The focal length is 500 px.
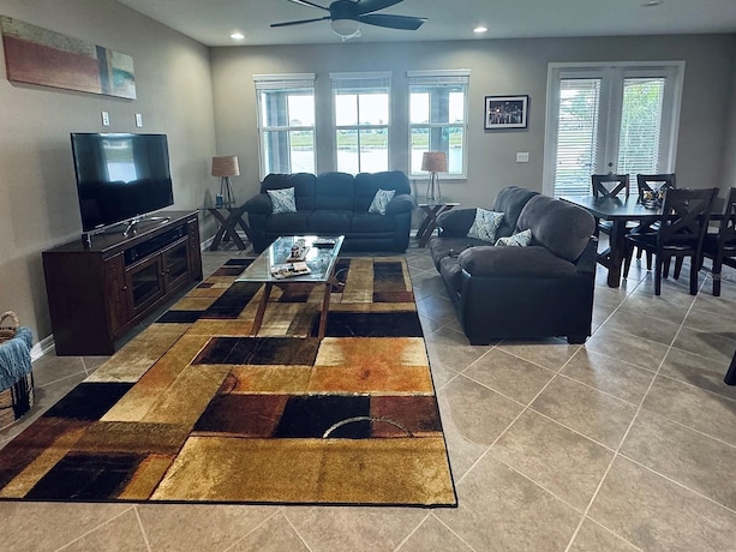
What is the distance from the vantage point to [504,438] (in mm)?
2411

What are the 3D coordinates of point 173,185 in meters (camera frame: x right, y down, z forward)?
(-2.23, -1.04, 5.72)

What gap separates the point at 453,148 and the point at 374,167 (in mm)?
1156

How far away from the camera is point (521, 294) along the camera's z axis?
11.2ft

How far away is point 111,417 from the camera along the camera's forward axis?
8.49 ft

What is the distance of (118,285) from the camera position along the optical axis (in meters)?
3.49

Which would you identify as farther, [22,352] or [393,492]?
[22,352]

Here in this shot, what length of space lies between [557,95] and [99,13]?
5528 mm

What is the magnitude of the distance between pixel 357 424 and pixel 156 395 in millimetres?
1176

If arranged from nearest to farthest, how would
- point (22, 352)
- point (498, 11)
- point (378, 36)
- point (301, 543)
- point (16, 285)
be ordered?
point (301, 543), point (22, 352), point (16, 285), point (498, 11), point (378, 36)

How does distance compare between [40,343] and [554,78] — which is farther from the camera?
[554,78]

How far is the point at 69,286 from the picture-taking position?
331 centimetres

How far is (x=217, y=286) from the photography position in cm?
500

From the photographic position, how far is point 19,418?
2.61 metres

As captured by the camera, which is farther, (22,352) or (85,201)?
(85,201)

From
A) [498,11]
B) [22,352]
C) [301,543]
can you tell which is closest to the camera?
[301,543]

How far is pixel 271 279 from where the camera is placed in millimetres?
3622

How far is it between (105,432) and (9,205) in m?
1.74

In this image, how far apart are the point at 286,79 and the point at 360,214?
226cm

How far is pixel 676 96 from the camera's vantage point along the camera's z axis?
22.1 ft

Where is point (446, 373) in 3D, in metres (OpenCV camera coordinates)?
(0.48, 0.60, 3.08)

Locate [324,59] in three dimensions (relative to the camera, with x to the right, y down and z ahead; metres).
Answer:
(-0.59, -2.98, 6.85)

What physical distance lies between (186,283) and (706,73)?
7.06 metres
